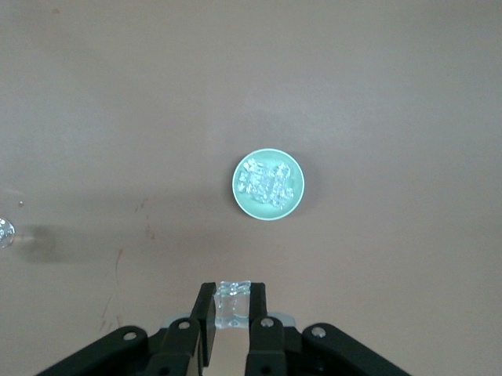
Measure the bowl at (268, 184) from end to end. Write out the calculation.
True size ~ 13.8 cm
Edges: (231, 184), (304, 184)
Size in pixels = 304 - 231 = 73 px
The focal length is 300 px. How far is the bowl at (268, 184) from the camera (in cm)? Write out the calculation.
Depth = focal length * true size / size in pixels = 300 * 13.8 / 73 = 56.7 cm
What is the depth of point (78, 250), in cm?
63.7
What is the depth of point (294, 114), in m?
0.602
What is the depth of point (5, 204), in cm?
62.5
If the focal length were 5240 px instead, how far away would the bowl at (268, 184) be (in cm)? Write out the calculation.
Depth = focal length * true size / size in pixels = 5240 * 13.8 / 73 = 990.6 cm
